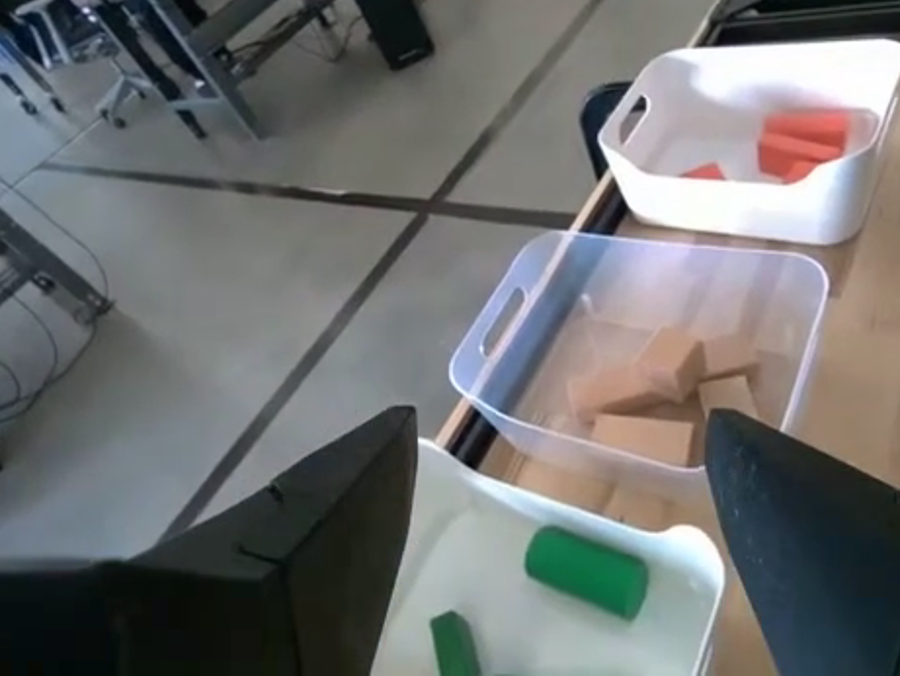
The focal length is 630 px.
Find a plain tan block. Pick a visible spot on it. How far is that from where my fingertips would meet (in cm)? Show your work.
Where the fingertips would meet: pixel (574, 441), depth ≈ 11.0 cm
Plain tan block: pixel (656, 440), depth ≈ 38.3 cm
Forward = object depth − fingertip depth = 38.3 − 11.0 = 27.3 cm
Right of the fingertips ≈ 7.5 cm
Down from the fingertips ≈ 4.7 cm
Total distance = √(forward² + right² + down²) = √(27.3² + 7.5² + 4.7²) = 28.7 cm
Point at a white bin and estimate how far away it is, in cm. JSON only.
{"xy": [713, 88], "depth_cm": 55.2}
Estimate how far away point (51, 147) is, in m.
4.487
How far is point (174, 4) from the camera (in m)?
3.114
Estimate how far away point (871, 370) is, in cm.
38.3
